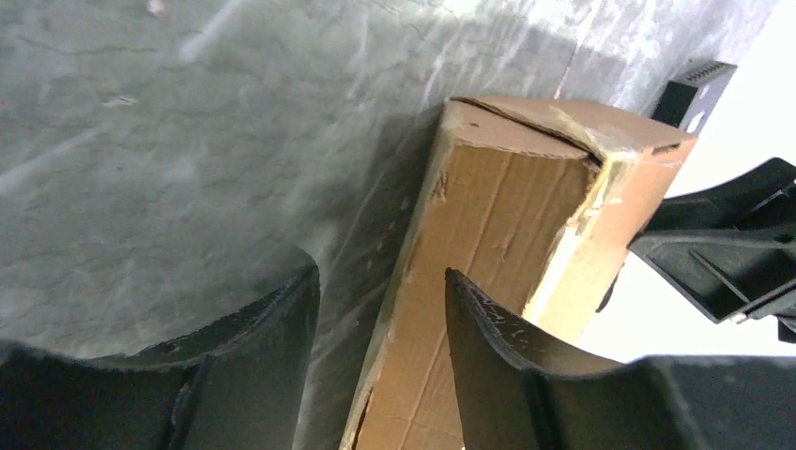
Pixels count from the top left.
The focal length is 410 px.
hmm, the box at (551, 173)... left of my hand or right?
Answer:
Right.
